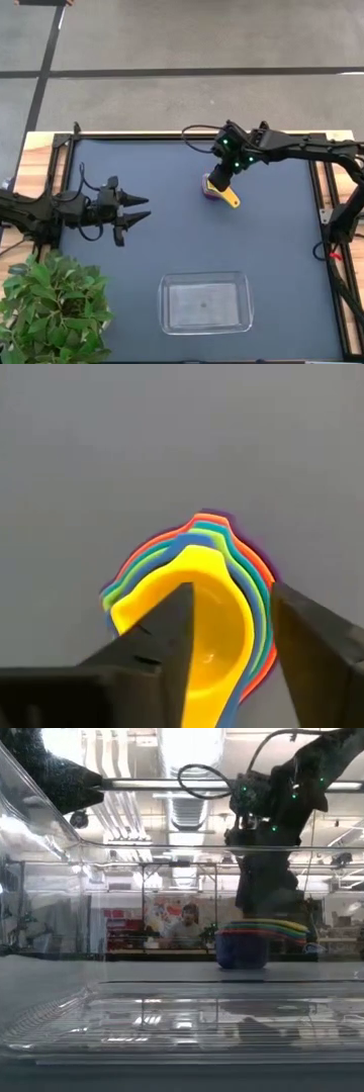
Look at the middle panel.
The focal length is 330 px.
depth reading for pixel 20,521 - 10.3 in
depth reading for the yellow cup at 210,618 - 6.0 in
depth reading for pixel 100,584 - 9.4 in
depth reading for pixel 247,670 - 5.8 in
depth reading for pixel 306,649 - 3.0 in
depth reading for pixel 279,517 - 8.7 in
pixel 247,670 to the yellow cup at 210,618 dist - 1.1 in
